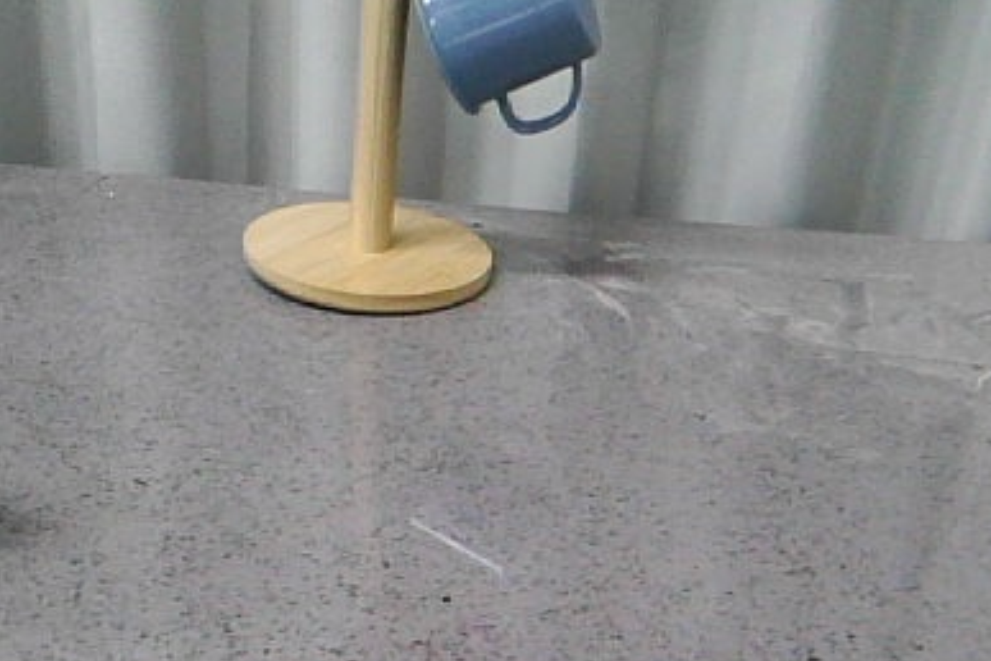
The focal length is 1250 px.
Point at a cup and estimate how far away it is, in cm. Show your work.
Pixel: (505, 1)
Endpoints: (440, 60), (593, 2)
Span in pixels = sqrt((593 - 440)^2 + (60 - 2)^2) = 164 px
Physical span: about 7.3 cm
Depth = focal length * physical span / span in pixels = 1250 * 7.3 / 164 = 55.6 cm
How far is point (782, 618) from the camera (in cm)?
39.0
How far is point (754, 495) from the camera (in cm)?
45.7
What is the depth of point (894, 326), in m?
0.62
